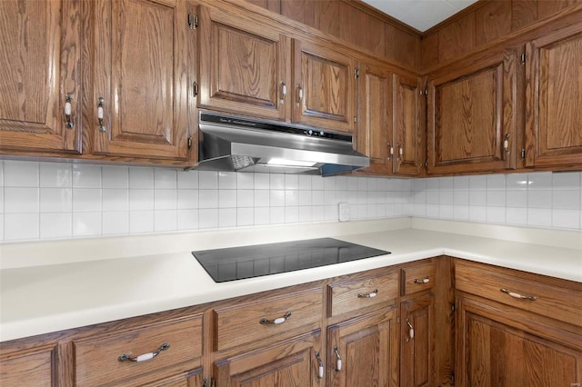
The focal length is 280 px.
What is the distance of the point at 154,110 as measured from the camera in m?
1.11

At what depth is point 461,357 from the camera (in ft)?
4.92

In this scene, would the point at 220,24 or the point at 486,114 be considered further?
the point at 486,114

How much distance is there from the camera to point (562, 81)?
1.37 meters

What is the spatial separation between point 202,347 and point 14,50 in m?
1.10

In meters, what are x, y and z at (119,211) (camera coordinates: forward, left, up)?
(1.31, 0.79, -0.08)

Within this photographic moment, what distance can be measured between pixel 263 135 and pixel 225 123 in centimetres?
18

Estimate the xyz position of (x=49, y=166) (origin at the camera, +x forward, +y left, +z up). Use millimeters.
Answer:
(1175, 1002, 111)

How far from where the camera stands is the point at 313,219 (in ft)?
6.18

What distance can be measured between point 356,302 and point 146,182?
3.73 feet

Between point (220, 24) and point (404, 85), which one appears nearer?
point (220, 24)

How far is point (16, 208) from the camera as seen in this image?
1.12 meters

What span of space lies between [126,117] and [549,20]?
6.53ft

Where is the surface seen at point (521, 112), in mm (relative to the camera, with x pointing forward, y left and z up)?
(1511, -1231, 435)

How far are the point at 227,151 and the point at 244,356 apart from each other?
0.73 m

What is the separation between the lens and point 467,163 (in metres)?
1.73

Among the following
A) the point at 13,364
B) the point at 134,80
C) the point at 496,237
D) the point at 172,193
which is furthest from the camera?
the point at 496,237

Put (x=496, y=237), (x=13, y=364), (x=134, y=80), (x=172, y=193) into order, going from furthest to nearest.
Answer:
1. (x=496, y=237)
2. (x=172, y=193)
3. (x=134, y=80)
4. (x=13, y=364)

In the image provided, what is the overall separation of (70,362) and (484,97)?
7.15ft

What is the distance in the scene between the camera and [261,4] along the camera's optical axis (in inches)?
57.1

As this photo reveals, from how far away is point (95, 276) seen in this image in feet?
3.33

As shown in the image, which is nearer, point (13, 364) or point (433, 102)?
point (13, 364)

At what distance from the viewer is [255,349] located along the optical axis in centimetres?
101
